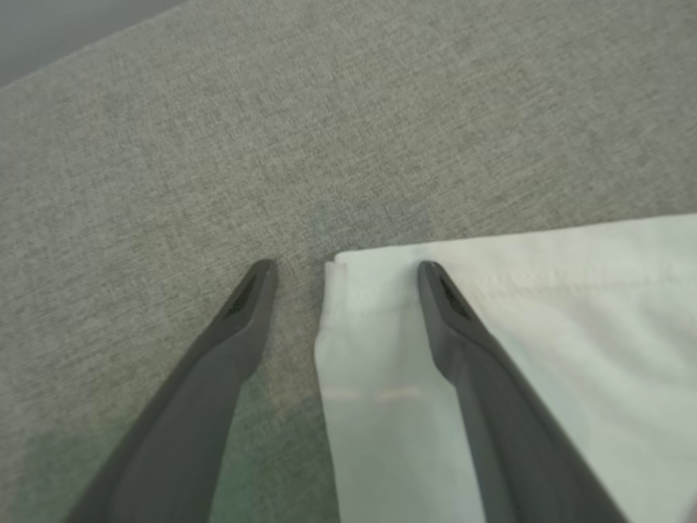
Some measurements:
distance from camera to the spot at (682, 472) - 88 millimetres
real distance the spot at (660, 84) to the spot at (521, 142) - 50 millimetres
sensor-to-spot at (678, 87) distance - 104 millimetres
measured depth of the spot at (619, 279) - 94 millimetres
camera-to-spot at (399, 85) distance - 101 millimetres
